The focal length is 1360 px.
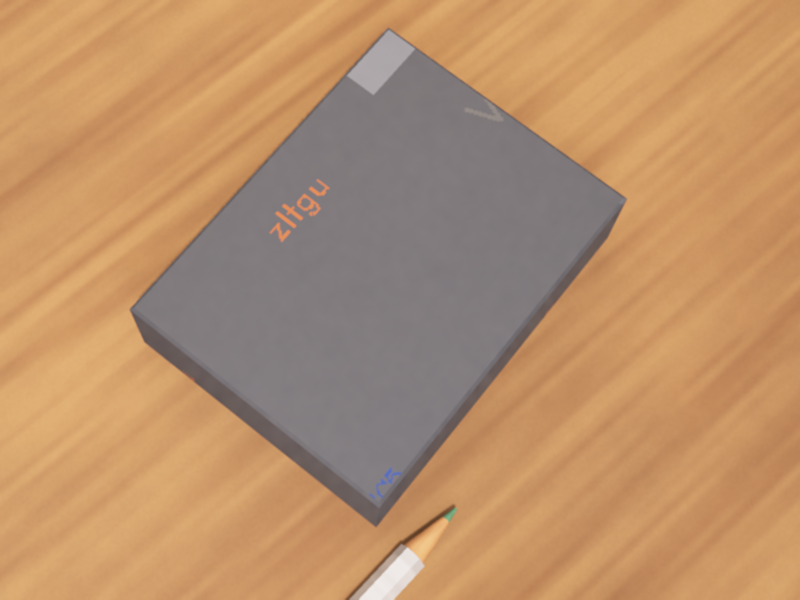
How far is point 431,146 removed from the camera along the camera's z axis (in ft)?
1.019

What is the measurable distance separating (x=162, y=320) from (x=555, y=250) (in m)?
0.088

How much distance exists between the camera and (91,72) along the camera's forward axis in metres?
0.342

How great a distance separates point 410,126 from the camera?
12.29 inches

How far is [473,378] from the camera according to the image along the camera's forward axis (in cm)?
29.3

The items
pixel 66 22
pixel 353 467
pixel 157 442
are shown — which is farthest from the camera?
pixel 66 22

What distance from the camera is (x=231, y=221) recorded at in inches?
11.91

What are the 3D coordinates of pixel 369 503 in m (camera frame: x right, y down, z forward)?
(-0.006, 0.043, 0.287)

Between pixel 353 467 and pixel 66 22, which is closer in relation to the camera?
pixel 353 467

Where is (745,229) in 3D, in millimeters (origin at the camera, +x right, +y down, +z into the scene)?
(85, -17, 335)

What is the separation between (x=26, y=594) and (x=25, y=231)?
8.6 cm

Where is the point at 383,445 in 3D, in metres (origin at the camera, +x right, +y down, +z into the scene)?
(-0.003, 0.031, 0.287)

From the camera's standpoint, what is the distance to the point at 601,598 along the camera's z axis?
0.304m

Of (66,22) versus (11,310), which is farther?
(66,22)

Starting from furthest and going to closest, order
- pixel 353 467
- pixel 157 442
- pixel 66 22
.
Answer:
pixel 66 22 > pixel 157 442 > pixel 353 467

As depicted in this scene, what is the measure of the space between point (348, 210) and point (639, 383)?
0.080 meters

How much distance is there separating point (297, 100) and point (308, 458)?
3.82 inches

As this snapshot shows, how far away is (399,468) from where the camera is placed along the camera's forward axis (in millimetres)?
286

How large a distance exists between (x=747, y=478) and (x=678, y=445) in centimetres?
1.7

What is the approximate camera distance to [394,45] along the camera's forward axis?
31.9 cm

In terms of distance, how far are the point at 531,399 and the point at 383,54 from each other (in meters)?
0.088

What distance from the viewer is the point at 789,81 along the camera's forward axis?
349 millimetres
